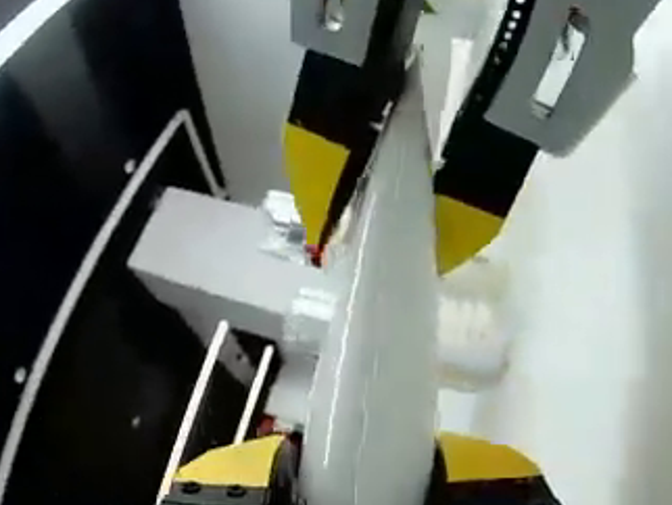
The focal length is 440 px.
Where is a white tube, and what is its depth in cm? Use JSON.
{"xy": [368, 451], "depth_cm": 8.5}
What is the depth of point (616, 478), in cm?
10.0
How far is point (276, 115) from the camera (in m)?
3.258
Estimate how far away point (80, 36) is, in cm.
203.4
